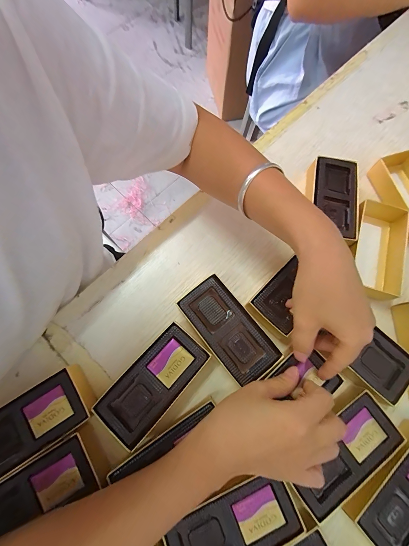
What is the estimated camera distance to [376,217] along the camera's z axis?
1.128ft

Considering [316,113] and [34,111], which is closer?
[34,111]

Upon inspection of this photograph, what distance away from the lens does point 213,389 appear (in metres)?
0.277

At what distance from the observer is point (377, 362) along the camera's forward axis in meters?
0.266

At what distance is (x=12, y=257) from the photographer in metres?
0.200

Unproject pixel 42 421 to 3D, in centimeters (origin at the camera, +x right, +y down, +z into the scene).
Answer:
(-15.4, 14.1, 23.8)

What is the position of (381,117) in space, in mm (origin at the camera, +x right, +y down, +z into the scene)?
(277, -243, 393)

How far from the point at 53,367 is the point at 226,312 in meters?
0.203

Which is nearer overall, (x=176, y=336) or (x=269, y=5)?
(x=176, y=336)

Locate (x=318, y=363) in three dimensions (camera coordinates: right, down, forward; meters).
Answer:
(0.119, 0.094, 0.262)

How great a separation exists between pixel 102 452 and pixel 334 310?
26.4cm

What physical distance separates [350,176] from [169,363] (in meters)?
0.320

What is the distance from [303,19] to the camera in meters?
0.479

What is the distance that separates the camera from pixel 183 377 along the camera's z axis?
0.253 meters

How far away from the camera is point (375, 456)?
23.7 centimetres

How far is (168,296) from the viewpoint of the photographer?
1.004 ft

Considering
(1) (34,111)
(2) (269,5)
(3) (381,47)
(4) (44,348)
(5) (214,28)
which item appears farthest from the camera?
(5) (214,28)

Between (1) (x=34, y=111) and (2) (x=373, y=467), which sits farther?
(2) (x=373, y=467)

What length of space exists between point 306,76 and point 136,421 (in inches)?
32.60

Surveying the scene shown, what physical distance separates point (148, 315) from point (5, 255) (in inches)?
6.01

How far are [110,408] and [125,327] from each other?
85 millimetres

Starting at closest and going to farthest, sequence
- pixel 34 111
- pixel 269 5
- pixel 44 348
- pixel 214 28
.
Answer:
1. pixel 34 111
2. pixel 44 348
3. pixel 269 5
4. pixel 214 28

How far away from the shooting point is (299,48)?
622 millimetres
